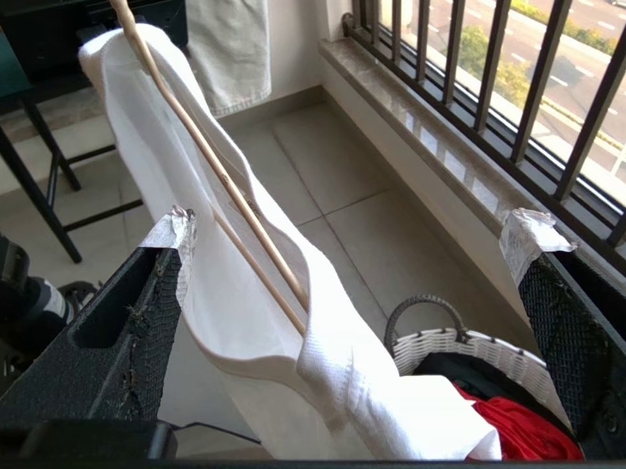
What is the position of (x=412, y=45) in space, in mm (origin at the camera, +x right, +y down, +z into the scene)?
(290, -552, 1218)

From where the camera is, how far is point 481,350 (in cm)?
63.6

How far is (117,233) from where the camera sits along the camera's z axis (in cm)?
149.0

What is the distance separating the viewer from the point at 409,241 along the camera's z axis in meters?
1.201

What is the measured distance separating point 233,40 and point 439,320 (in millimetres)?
789

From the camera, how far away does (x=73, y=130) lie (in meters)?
1.488

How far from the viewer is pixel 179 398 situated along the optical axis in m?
1.033

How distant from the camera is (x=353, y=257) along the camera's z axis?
1198mm

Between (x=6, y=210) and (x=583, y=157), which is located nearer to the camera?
(x=583, y=157)

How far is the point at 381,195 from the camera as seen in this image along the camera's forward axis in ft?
4.376

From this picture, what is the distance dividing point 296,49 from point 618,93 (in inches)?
43.51

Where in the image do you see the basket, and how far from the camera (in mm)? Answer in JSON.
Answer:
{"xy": [471, 352], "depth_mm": 647}

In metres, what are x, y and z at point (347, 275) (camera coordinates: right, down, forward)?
(0.097, 0.114, 1.166)

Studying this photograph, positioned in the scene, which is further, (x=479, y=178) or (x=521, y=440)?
(x=479, y=178)

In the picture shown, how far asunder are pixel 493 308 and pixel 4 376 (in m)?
0.980

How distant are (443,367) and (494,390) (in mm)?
78

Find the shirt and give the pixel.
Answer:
[146, 129]

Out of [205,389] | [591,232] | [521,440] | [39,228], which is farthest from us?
[39,228]

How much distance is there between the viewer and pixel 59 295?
58.4 centimetres
